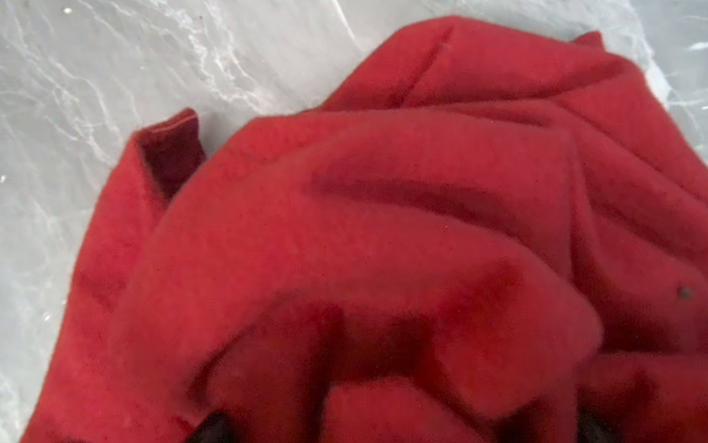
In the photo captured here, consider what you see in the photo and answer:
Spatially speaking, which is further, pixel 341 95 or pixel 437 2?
pixel 437 2

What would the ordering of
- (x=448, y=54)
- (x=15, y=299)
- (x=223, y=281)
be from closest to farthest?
(x=223, y=281) < (x=448, y=54) < (x=15, y=299)

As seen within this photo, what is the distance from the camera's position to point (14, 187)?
0.465ft

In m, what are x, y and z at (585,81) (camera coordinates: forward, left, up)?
(0.110, -0.062, 0.035)

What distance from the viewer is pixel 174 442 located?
4.55 inches

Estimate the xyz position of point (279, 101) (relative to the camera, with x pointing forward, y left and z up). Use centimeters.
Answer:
(14.3, 2.4, 3.7)

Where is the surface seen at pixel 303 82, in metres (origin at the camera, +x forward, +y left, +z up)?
(0.144, 0.016, 0.043)

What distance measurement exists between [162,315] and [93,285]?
48mm

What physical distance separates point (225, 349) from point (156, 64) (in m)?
0.10

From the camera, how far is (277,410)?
0.280ft

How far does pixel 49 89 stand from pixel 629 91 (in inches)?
6.63

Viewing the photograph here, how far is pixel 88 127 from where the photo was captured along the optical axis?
0.468ft

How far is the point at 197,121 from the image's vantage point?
13.5 centimetres

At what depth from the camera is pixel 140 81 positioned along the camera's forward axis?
0.471 feet

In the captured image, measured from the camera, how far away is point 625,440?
76mm

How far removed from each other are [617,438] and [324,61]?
124 mm

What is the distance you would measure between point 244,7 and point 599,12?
0.410ft

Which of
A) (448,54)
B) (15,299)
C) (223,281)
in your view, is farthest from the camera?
(15,299)

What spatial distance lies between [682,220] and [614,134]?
0.080ft

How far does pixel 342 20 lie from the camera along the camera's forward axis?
0.14m

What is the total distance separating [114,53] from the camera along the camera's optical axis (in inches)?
5.67

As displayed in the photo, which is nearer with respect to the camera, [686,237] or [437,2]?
[686,237]
